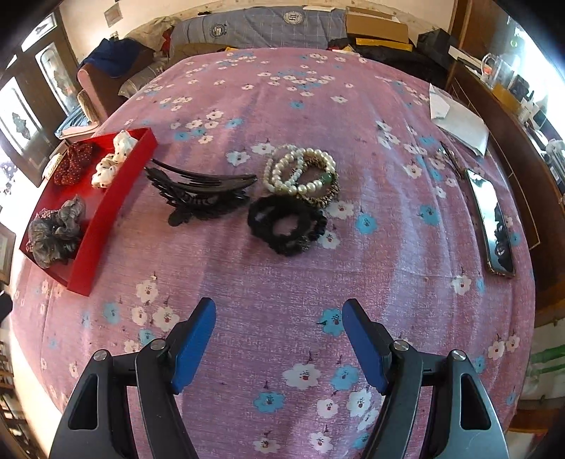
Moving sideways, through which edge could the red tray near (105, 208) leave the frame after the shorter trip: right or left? Left
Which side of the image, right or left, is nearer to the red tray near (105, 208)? Left
